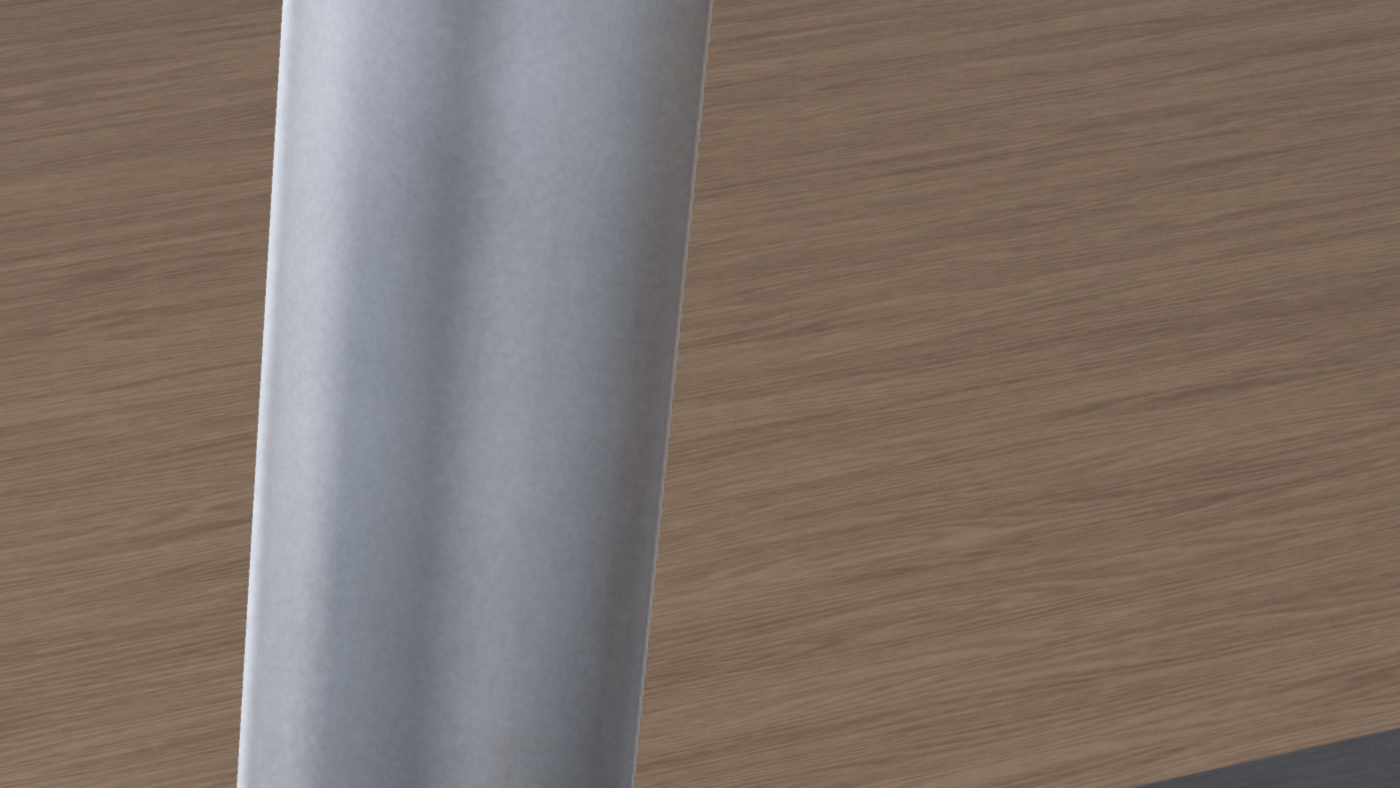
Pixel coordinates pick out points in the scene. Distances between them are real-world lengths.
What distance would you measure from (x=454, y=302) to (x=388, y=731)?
0.053 m

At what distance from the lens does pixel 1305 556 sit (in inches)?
92.85

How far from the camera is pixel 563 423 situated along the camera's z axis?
14.24 inches

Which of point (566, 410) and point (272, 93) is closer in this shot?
point (566, 410)

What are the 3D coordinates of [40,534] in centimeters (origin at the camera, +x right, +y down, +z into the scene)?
(-50.2, 10.7, 244.4)

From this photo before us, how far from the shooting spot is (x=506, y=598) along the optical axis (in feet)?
1.201

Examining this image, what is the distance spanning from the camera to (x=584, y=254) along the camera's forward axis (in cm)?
35.6

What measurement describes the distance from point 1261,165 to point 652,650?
995 mm

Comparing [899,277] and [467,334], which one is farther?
[899,277]

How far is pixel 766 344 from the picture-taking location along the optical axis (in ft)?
8.838

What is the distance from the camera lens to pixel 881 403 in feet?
8.507

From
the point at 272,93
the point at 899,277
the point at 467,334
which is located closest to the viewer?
the point at 467,334

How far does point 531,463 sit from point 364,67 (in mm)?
48

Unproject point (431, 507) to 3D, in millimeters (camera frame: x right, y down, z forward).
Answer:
(-30, 13, 361)

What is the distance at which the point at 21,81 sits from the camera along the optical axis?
327.7cm

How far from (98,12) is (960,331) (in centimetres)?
119.6

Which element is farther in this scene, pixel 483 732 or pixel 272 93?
pixel 272 93

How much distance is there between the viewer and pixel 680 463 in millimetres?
2513

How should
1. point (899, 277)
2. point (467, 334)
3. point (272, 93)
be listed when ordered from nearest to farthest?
point (467, 334)
point (899, 277)
point (272, 93)

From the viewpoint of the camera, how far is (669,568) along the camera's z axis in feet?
7.777

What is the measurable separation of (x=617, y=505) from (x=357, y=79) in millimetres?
58

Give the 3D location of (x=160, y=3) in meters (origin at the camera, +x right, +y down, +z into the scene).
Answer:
(-0.582, -0.422, 3.468)
